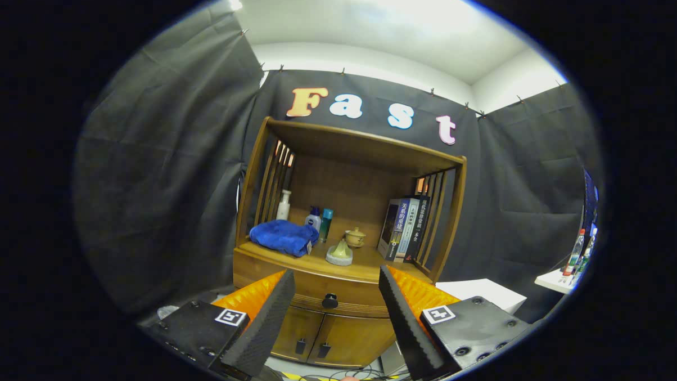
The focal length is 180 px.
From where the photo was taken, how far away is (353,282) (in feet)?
1.297

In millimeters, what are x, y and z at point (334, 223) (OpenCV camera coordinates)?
(-15, 159, 771)

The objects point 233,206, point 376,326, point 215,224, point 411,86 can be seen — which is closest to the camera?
point 376,326

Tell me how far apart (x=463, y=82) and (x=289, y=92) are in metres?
1.993

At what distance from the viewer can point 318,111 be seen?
1.221 metres

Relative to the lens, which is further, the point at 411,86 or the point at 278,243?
the point at 411,86

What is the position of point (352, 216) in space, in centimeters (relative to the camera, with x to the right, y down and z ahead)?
(5.8, 12.8, 77.1)

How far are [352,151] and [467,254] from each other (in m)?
1.262

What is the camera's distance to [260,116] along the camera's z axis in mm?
1178

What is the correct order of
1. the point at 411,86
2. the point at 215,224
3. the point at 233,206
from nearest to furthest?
the point at 215,224 → the point at 233,206 → the point at 411,86

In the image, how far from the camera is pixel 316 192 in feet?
2.565

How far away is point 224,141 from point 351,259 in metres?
1.061

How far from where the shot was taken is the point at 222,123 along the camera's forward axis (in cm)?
90.0

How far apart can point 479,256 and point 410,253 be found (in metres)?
0.939

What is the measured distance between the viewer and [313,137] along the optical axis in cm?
51.5

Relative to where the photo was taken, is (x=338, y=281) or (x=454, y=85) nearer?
(x=338, y=281)

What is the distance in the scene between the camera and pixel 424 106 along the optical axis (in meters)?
1.243

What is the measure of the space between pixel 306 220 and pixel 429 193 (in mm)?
474

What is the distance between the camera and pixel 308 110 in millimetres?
1220

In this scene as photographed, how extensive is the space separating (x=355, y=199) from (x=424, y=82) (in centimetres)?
166.5

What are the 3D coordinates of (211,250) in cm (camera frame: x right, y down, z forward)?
(-81.5, 43.4, 91.7)

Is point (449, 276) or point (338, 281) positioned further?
point (449, 276)

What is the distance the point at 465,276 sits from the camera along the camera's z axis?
0.999 m
